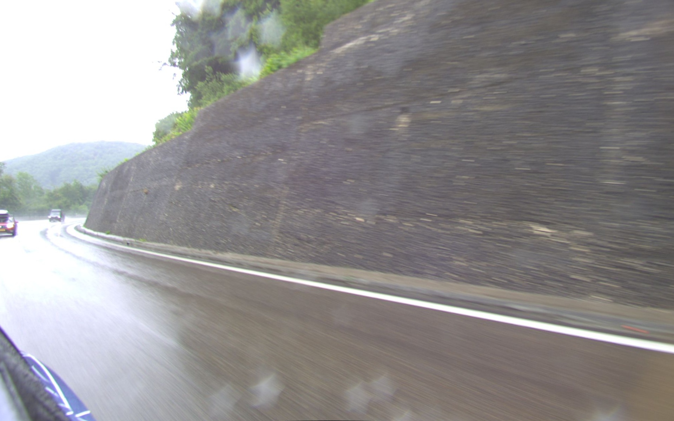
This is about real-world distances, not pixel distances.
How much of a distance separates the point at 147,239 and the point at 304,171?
1292cm

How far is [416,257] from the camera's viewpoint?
7693mm

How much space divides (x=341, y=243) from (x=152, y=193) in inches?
657

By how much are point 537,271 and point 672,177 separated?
7.57 ft

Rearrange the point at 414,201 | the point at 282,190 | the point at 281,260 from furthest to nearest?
the point at 282,190 → the point at 281,260 → the point at 414,201

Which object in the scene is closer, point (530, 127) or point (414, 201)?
point (530, 127)

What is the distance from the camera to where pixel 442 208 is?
7581 millimetres

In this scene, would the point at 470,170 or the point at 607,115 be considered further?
the point at 470,170

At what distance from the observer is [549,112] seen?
6.66 m

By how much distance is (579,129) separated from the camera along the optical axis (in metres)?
6.17

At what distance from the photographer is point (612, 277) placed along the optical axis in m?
5.43

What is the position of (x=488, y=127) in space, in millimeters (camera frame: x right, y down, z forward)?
(3306, -1683, 7400)

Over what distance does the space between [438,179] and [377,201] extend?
5.35 feet

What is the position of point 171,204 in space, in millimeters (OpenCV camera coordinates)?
(-8405, -243, 18332)

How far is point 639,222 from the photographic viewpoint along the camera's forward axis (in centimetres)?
538

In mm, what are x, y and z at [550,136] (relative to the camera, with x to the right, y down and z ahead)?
(4048, -1311, 6486)

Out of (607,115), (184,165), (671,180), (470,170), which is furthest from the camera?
(184,165)

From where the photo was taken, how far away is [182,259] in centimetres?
1260

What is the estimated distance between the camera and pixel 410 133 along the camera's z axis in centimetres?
875

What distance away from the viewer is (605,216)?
564 cm

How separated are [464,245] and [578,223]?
1.95 m

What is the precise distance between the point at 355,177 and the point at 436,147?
2.35 meters

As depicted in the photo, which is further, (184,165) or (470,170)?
(184,165)
